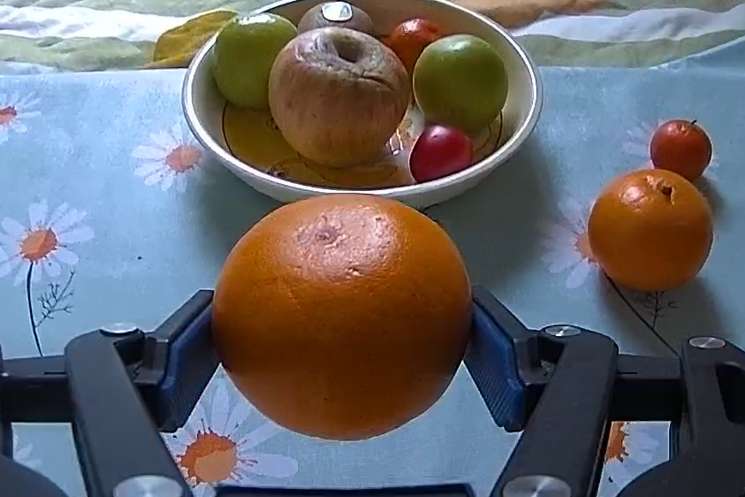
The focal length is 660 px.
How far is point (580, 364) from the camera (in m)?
0.091
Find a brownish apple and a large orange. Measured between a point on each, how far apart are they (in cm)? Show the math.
Brownish apple: at (340, 94), depth ≈ 30.8 cm
Large orange: at (345, 297), depth ≈ 11.5 cm
Difference across the image ≈ 5.4 cm
Depth difference = 30.8 − 11.5 = 19.3 cm
Total distance = √(difference across the image² + depth difference²) = √(5.4² + 19.3²) = 20.0 cm
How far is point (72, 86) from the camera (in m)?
0.429
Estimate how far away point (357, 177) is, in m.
0.343
